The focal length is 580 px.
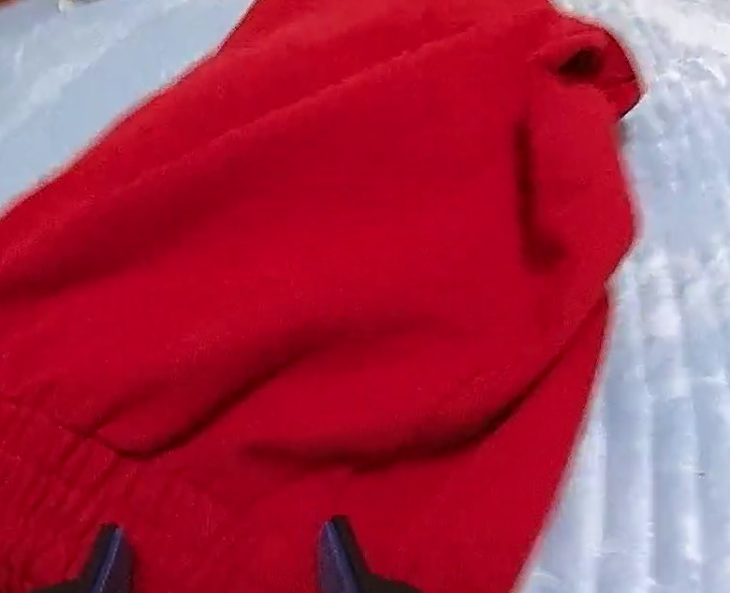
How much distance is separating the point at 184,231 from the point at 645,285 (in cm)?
19.6

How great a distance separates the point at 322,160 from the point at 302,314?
67 millimetres

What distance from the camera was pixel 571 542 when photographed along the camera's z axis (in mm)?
169

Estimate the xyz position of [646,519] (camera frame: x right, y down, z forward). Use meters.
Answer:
(0.099, 0.068, 0.167)

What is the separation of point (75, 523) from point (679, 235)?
0.29m

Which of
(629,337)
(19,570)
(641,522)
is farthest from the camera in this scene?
(629,337)

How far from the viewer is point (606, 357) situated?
8.49 inches

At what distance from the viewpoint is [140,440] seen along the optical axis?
0.16m

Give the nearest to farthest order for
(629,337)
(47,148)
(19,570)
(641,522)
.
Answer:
1. (19,570)
2. (641,522)
3. (629,337)
4. (47,148)

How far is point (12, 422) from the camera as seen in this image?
0.513ft

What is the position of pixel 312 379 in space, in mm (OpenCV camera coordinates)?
(-17, 26, 179)

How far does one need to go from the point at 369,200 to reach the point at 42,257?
0.12 metres

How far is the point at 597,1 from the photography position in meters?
0.55

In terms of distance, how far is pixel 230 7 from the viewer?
1.995 ft

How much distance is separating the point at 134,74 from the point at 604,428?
1.675 ft

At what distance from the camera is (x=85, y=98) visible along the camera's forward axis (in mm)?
486

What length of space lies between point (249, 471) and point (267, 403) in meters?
0.02

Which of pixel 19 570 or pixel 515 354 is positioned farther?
pixel 515 354

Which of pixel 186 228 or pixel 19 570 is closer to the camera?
pixel 19 570

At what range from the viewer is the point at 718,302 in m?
0.23

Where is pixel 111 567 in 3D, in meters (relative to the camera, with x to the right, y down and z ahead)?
(-0.046, 0.050, 0.090)

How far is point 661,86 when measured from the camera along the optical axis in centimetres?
36.3
